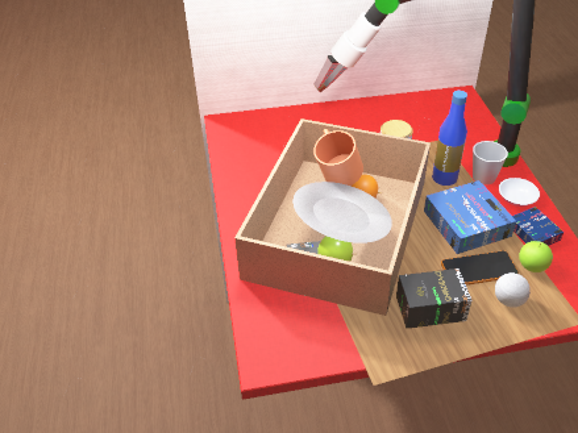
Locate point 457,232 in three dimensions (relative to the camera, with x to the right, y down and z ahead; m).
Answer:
(0.346, 0.032, 1.323)

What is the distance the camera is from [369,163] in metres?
1.510

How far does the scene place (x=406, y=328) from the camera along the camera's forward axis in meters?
1.211

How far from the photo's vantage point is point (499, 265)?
130.9 centimetres

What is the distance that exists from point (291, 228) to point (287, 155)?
160 mm

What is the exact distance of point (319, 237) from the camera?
138.5cm

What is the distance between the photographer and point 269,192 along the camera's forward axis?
1.353 meters

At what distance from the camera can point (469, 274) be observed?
129.3cm

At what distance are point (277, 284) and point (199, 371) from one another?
0.900m

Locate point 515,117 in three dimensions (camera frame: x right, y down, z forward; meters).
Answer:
(0.510, -0.222, 1.445)

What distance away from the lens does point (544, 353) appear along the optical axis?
2078mm

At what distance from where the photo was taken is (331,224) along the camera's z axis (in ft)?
4.181

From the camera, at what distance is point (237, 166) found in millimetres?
1566

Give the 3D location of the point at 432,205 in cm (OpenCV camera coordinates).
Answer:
(30.9, -2.3, 138.9)
